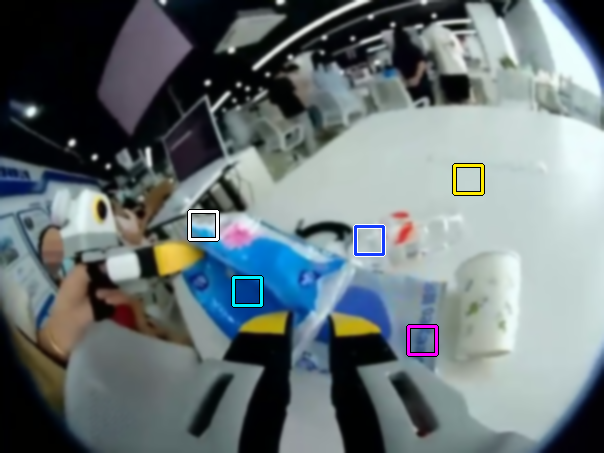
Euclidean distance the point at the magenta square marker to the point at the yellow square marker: 30.0 centimeters.
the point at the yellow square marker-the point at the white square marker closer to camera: The point at the white square marker.
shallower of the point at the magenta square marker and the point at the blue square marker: The point at the magenta square marker.
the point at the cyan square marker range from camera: 15.3 centimeters.
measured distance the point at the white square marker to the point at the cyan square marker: 7.2 centimeters.
